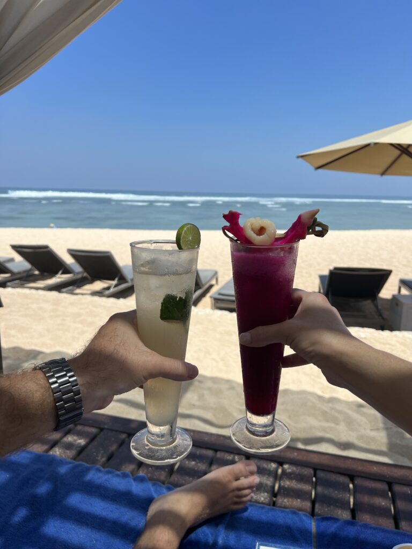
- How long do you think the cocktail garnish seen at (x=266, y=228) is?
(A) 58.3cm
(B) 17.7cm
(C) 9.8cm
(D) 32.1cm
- (C)
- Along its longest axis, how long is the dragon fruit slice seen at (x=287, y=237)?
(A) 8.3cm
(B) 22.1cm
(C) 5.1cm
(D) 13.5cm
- (A)
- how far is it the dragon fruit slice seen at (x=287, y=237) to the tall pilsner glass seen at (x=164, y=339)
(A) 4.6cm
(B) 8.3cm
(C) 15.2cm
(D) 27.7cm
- (C)
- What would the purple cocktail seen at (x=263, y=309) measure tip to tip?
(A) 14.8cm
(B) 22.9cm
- (B)
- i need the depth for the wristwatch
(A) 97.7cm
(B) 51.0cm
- (B)
